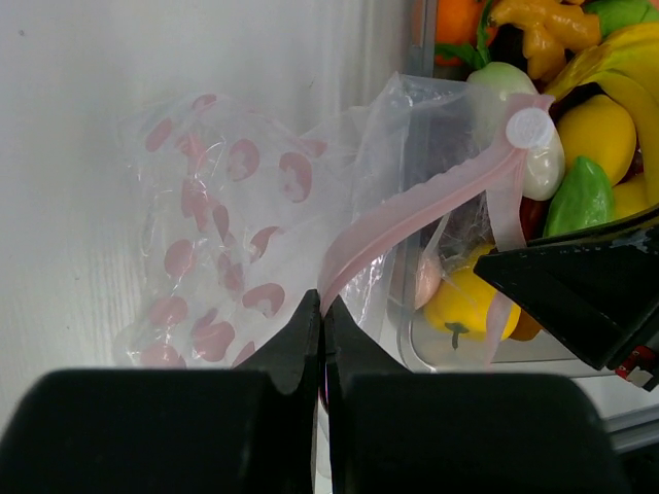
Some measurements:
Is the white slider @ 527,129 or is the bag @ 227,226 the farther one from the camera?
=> the bag
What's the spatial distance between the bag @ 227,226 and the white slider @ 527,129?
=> approximately 0.256 metres
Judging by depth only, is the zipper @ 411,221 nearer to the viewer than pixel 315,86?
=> yes
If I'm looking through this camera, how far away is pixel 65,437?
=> approximately 0.030 metres
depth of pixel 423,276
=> approximately 0.357 metres
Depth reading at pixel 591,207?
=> approximately 0.323 metres
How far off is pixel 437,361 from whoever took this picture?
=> approximately 0.324 metres
